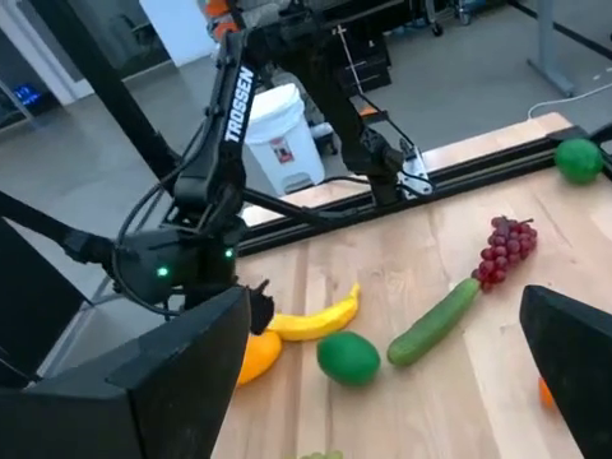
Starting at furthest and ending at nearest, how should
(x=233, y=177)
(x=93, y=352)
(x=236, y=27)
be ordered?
1. (x=236, y=27)
2. (x=93, y=352)
3. (x=233, y=177)

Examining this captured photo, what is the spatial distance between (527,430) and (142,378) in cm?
47.9

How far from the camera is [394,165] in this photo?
0.74 metres

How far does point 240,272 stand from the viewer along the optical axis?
840 mm

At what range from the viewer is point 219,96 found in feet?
1.64

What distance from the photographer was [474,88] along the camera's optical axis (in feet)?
9.46

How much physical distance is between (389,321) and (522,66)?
298.3 centimetres

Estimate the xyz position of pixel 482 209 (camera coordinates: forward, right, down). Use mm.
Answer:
(696, 311, -35)

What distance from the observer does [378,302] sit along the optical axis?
2.079 ft

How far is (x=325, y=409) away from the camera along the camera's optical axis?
53.2 centimetres

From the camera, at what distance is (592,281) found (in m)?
0.51

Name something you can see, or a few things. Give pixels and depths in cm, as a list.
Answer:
- yellow banana (316,320): 61.5 cm

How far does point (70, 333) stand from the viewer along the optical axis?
7.839 ft

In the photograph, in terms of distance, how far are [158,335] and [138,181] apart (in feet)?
12.39

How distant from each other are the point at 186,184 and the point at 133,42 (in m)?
6.04

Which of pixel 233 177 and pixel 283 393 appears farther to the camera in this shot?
pixel 283 393

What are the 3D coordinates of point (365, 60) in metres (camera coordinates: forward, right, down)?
(3.550, 0.521, -1.473)
